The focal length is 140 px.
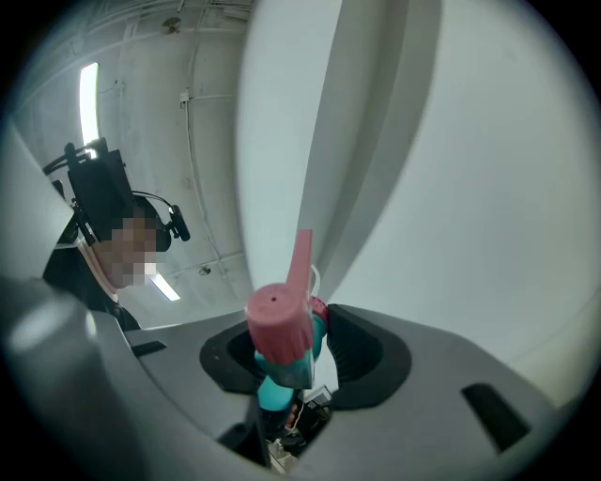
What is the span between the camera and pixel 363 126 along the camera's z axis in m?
0.323

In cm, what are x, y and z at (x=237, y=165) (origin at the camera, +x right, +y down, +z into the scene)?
(-68.5, -71.5, 126.7)

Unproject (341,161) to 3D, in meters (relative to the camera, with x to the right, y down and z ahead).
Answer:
(0.104, -0.215, 0.371)

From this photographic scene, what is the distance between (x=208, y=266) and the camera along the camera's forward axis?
2315mm

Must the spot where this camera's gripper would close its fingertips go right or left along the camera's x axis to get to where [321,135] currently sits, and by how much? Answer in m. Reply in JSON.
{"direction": "right", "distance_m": 0.046}

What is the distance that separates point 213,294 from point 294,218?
11.533 ft

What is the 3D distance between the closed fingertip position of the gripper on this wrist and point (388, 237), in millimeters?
347

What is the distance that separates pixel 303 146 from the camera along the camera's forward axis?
31.9 centimetres

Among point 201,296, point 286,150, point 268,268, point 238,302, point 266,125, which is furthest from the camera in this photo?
point 238,302

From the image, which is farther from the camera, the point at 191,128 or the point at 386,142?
the point at 191,128

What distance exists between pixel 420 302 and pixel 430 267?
111 mm

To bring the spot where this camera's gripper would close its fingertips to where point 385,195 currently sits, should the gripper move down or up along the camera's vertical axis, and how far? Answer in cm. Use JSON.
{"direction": "up", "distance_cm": 16.0}

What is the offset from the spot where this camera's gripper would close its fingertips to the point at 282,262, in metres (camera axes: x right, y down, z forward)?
(-0.100, 0.070, 0.547)

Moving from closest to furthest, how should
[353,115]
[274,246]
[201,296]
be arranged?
[353,115]
[274,246]
[201,296]

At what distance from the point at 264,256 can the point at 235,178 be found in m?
1.134

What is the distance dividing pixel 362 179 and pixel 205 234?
2.500 meters

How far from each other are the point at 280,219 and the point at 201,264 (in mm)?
2630

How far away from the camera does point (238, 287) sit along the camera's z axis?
306.2 centimetres

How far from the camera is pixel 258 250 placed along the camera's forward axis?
110.6 centimetres

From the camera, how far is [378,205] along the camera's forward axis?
1.186 ft

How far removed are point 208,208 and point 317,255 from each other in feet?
5.885

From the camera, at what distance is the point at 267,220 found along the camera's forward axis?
718 millimetres

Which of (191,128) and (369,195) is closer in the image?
(369,195)

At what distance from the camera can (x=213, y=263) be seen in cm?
231.4

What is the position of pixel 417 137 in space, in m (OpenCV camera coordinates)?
(0.248, -0.219, 0.225)

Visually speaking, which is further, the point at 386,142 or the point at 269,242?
the point at 269,242

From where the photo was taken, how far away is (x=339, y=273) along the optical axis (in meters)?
0.572
